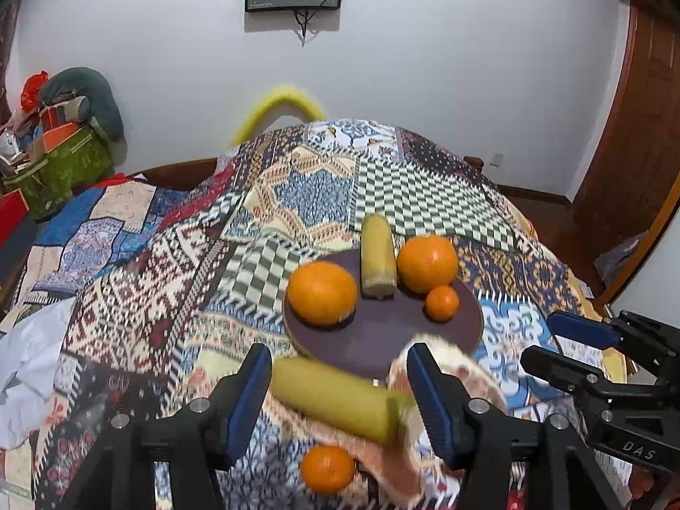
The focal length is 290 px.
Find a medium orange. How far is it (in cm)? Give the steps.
Position in the image: (427, 260)
Endpoints: (398, 274), (455, 250)
Apparent size = √((455 − 398)² + (274 − 250)²) = 62 px
True size ≈ 6.4 cm
Distance from the camera = focal length × true size ÷ apparent size = 290 × 6.4 ÷ 62 = 29.9 cm
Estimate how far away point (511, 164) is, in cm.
153.6
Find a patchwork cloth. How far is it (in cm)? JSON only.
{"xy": [166, 321], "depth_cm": 23.6}
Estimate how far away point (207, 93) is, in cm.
104.5
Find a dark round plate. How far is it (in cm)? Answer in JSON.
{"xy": [362, 347], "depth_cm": 24.7}
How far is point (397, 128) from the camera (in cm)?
59.8
